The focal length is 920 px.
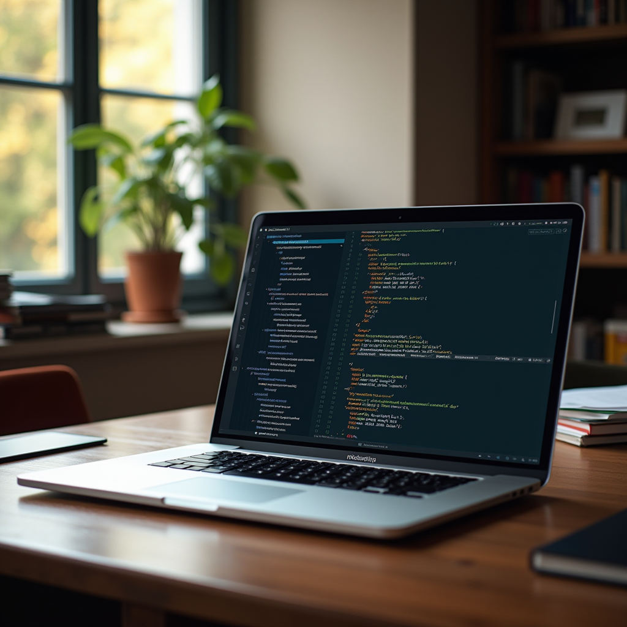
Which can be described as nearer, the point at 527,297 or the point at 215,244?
the point at 527,297

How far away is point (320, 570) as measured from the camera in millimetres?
687

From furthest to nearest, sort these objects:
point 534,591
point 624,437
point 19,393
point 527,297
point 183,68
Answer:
point 183,68 → point 19,393 → point 624,437 → point 527,297 → point 534,591

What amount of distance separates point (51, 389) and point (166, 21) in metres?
2.13

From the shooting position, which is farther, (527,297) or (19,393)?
(19,393)

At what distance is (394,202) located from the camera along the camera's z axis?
3.16 meters

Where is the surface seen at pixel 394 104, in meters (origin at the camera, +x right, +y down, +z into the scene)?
(0.28, -0.72, 3.15)

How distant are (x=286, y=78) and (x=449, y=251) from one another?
2.55 m

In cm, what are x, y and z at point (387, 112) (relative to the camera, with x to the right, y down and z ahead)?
(25, -69, 317)

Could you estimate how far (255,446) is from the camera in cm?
106

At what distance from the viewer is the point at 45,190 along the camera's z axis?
9.57 ft

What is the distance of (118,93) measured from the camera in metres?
3.07

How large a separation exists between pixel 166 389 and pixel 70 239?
58 cm

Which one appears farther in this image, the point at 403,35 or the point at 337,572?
the point at 403,35

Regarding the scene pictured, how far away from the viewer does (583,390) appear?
1.46m

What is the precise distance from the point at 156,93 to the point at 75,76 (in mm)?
359

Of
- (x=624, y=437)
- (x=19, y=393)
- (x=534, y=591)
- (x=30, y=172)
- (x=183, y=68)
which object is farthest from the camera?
(x=183, y=68)

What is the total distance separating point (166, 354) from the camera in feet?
9.50

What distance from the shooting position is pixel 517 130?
137 inches

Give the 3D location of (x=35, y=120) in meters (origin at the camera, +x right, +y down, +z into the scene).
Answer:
(-0.87, -0.60, 2.87)

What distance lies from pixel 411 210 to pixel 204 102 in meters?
2.08

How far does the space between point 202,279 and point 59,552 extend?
2.77 metres

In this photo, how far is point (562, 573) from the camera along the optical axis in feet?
2.20
